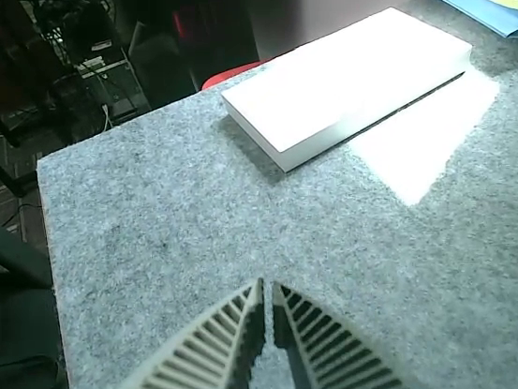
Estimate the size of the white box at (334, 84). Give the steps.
True size ≈ 19.0 cm
Edges: (249, 133), (436, 28)
Apparent size = √((436 − 249)² + (133 − 28)²) = 214 px
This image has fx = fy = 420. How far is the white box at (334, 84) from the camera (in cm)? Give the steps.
Depth = focal length × true size ÷ apparent size = 420 × 19.0 ÷ 214 = 37.3 cm
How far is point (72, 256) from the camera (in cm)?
30.2
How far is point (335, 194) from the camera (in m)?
0.299
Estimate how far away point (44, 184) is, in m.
0.357
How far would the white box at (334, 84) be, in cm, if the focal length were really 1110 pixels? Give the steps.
Depth = focal length × true size ÷ apparent size = 1110 × 19.0 ÷ 214 = 98.6 cm
